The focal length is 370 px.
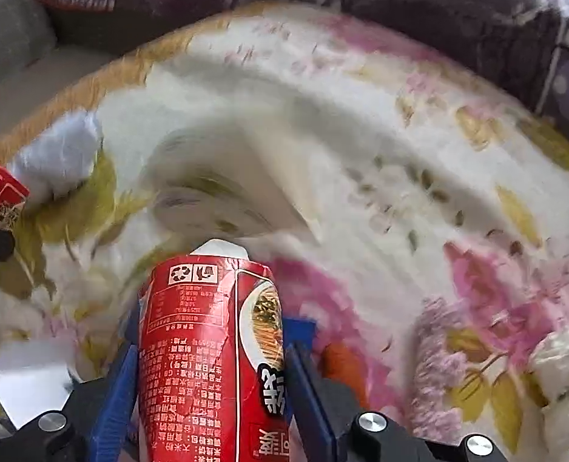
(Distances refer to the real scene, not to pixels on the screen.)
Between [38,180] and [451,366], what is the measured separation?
0.288 metres

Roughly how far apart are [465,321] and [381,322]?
0.051 m

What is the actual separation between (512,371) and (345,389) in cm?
14.2

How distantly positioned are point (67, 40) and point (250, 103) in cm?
116.6

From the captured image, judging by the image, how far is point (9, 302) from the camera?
19.8cm

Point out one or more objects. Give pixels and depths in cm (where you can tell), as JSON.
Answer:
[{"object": "intact red noodle cup", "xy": [209, 349], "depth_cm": 10.4}, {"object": "white paper cup", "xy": [233, 167]}]

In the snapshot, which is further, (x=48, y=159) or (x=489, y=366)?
(x=48, y=159)

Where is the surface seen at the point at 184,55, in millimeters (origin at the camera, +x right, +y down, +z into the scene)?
(-97, -186, 352)

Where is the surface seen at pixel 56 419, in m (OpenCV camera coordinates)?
(-0.049, 0.042, 0.064)

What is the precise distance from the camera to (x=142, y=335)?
11.2cm

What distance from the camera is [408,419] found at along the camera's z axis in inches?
6.34

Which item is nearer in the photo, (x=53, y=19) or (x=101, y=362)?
(x=101, y=362)

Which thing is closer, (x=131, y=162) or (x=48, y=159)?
(x=48, y=159)

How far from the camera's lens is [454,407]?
163mm

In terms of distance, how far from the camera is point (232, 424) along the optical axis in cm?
9.2

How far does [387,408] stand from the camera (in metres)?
0.165

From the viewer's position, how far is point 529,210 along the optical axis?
0.750 feet

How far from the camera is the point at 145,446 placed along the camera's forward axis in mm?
84
